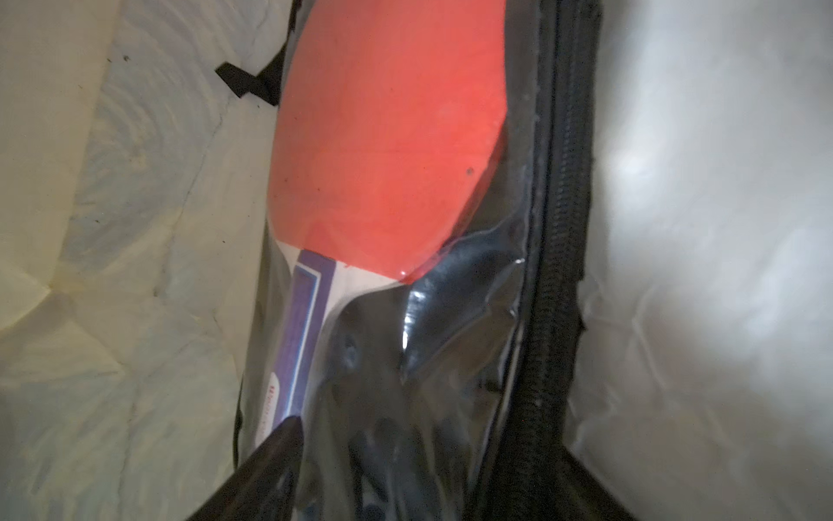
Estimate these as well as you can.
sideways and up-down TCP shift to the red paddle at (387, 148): left by 1 cm; up by 8 cm
